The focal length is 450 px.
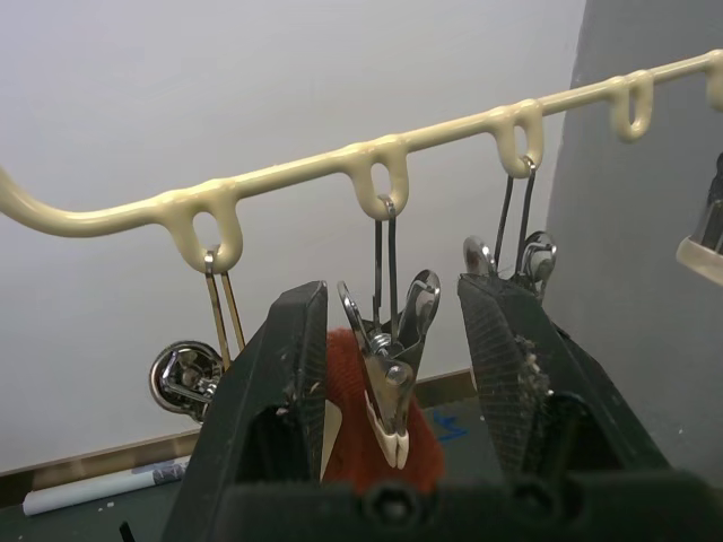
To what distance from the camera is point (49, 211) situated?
0.087m

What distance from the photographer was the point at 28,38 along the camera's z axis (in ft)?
1.969

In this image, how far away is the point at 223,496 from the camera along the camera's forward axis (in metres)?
0.060

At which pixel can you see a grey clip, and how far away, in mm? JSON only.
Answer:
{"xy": [389, 368], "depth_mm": 130}

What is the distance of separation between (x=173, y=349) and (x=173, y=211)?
0.277 ft

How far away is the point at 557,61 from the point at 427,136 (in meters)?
0.805

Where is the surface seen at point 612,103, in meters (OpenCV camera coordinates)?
(0.083, -0.053, 0.143)

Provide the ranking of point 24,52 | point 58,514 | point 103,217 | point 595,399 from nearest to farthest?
point 595,399 < point 103,217 < point 24,52 < point 58,514

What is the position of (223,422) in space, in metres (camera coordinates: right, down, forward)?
(-0.020, 0.023, 0.065)

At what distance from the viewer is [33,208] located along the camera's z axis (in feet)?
0.272

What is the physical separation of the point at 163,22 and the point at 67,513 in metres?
0.930

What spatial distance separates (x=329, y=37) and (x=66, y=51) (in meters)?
0.376

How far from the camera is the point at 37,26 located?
59.6 cm

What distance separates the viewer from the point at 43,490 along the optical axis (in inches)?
34.85

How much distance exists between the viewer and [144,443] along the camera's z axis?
93.6 centimetres

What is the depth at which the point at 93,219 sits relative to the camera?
0.094 meters

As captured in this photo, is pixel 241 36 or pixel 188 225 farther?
pixel 241 36

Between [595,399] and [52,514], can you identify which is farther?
[52,514]
